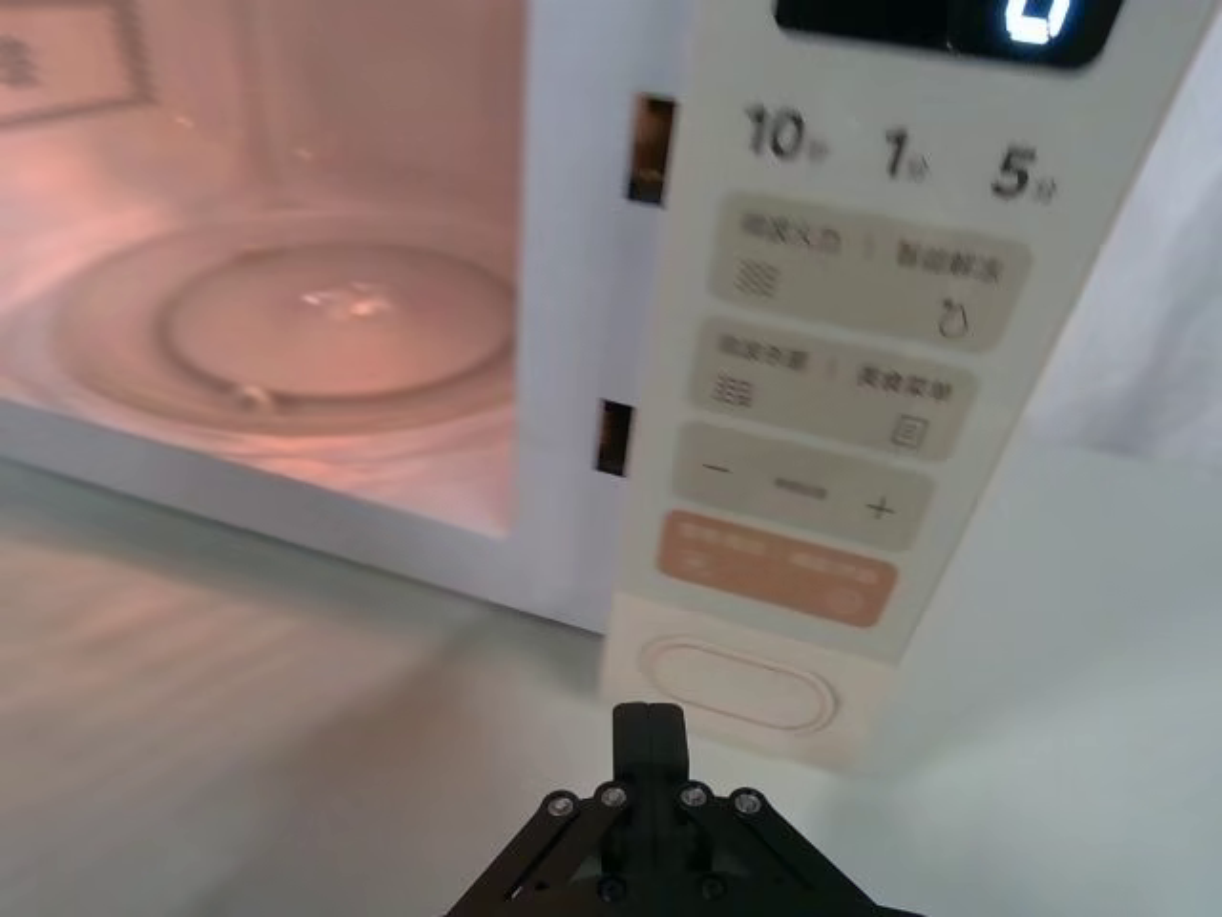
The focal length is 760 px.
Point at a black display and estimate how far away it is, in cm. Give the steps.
Position in the image: (1041, 33)
Endpoints: (831, 34), (1108, 34)
Apparent size = 1108 - 831 = 277 px
Physical size ≈ 4.2 cm
Depth = focal length * physical size / apparent size = 760 * 4.2 / 277 = 11.5 cm
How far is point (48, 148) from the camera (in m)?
0.36
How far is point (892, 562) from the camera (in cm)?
18.0
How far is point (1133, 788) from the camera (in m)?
0.25
